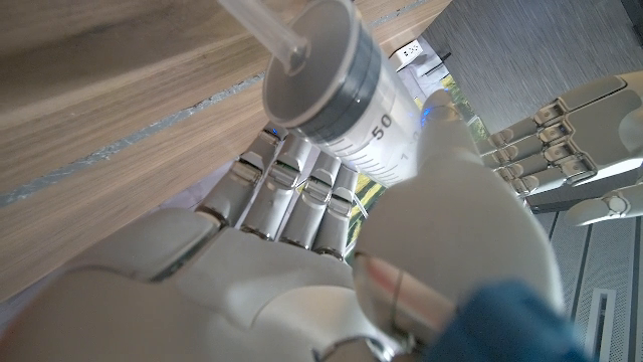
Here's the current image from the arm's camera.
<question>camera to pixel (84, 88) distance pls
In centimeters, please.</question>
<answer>The camera is 15.3 centimeters from pixel (84, 88).</answer>
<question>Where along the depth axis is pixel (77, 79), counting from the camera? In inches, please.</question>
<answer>5.7 inches.</answer>
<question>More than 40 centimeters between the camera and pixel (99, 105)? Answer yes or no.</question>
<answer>No</answer>
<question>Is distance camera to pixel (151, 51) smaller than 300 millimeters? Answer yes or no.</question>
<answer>Yes</answer>
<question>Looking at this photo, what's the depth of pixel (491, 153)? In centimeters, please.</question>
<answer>About 27.1 centimeters from the camera.</answer>
